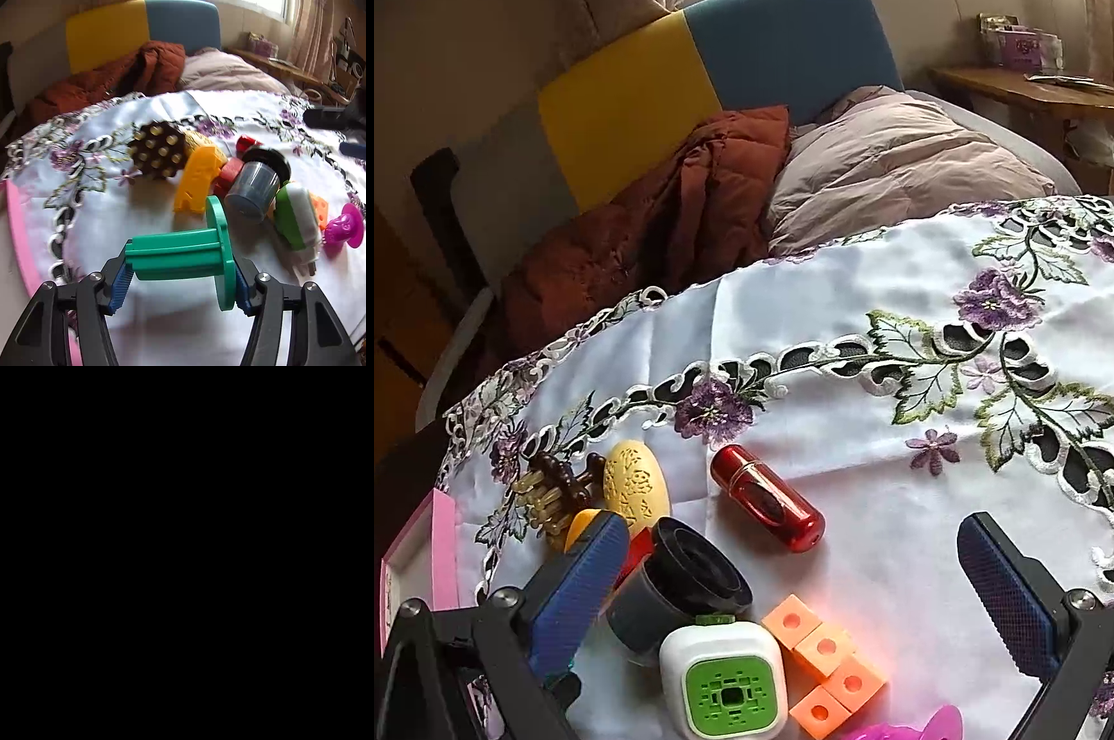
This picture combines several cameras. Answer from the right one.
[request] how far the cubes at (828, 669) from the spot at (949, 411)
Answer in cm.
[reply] Estimated: 14.8 cm.
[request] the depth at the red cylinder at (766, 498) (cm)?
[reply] That's 18.4 cm.
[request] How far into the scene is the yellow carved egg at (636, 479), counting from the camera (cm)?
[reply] That's 21.8 cm.
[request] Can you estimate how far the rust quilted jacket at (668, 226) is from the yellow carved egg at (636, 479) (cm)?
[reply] Somewhere around 43.2 cm.
